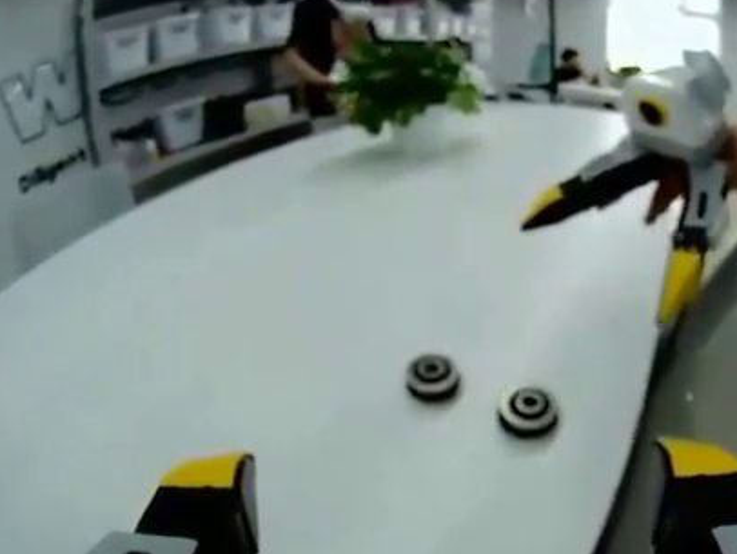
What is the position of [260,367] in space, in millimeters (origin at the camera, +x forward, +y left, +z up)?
(351, 105, -84)

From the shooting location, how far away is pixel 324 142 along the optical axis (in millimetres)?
1221

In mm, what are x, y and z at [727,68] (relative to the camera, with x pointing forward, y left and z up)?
(2508, -3988, 2527)

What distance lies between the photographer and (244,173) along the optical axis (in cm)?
103.0

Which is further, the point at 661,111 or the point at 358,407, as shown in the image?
the point at 358,407

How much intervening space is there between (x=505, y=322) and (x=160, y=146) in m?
2.374

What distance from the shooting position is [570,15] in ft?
11.617

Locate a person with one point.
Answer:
[320,20]

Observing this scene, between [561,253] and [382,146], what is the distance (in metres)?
0.729

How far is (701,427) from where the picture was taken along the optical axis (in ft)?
0.616

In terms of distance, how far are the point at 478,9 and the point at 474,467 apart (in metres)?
4.503

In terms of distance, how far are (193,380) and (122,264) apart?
0.432m

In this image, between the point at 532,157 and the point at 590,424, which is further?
the point at 532,157

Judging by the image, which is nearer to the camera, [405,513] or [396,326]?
[405,513]

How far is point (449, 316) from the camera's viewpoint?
37.1 cm

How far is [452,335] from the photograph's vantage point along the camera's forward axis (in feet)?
1.141

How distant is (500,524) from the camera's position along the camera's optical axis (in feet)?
0.626

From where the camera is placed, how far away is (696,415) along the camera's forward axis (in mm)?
202
